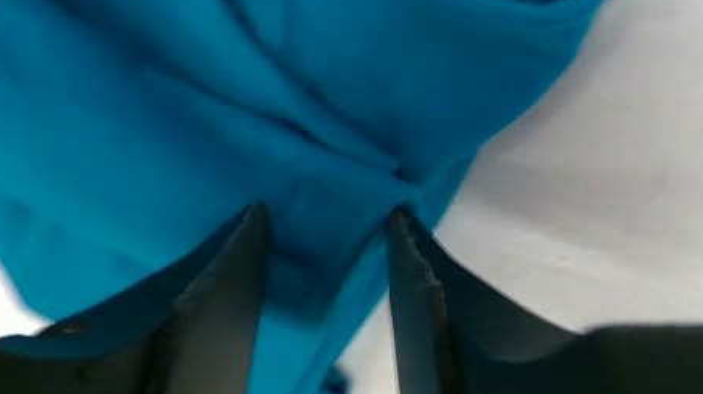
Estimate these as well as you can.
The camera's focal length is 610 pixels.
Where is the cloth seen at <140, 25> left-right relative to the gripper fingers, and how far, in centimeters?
5.5 centimeters left
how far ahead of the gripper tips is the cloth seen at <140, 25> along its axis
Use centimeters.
5.5 centimeters
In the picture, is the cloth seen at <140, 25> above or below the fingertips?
above
